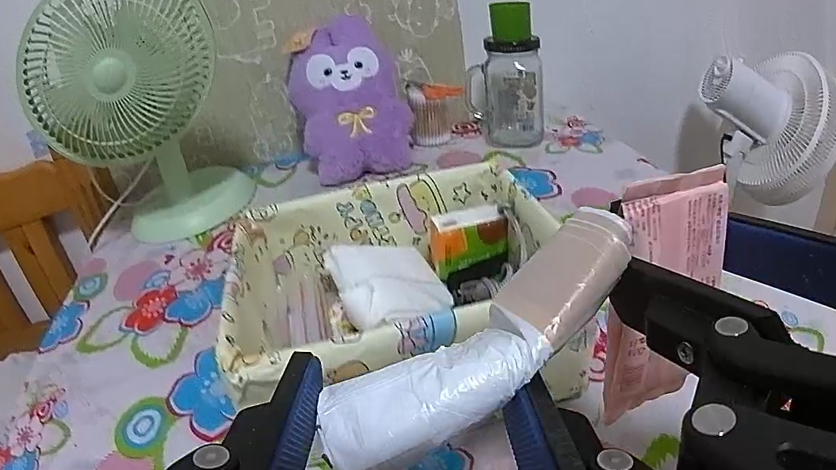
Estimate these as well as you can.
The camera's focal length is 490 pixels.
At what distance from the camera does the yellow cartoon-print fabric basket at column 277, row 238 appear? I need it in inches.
13.6 in
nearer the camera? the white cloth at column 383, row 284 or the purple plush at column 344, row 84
the white cloth
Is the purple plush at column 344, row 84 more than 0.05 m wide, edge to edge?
yes
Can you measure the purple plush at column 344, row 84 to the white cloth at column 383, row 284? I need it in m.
0.357 m
